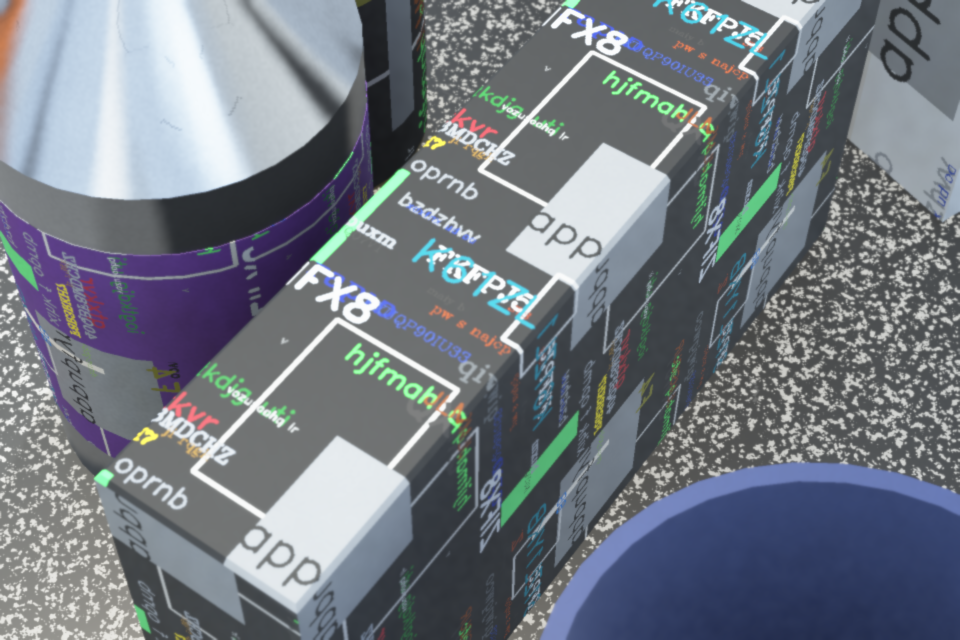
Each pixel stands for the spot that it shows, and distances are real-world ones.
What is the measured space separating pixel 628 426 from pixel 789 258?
0.067m

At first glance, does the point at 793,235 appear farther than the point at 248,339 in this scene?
Yes

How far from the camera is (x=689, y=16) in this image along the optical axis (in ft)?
0.989

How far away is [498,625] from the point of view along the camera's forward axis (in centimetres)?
32.0

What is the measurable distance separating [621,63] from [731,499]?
8.7 centimetres

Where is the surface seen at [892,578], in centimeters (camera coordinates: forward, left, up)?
(25.0, -5.8, -3.6)

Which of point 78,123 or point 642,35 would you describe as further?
point 642,35

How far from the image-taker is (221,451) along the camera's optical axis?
0.248 meters

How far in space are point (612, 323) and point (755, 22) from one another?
0.188ft

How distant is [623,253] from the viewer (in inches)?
10.94

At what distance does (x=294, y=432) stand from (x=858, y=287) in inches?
6.70

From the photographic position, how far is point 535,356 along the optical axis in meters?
0.266

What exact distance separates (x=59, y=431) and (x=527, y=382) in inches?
5.07

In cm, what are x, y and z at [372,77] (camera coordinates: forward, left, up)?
(36.5, 2.2, 5.0)

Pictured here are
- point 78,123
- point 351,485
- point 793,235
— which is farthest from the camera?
point 793,235

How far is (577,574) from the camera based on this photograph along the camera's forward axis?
0.757 ft

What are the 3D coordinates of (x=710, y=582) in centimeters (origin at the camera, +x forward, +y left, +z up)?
(25.2, -3.3, -3.7)

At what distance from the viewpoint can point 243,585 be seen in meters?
0.239

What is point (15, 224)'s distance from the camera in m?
0.290

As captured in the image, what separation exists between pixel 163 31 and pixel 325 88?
0.029 metres

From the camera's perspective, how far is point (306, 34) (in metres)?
0.280

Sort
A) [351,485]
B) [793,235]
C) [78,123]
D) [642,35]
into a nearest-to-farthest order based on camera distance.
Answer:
[351,485] < [78,123] < [642,35] < [793,235]

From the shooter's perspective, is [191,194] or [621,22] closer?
[191,194]
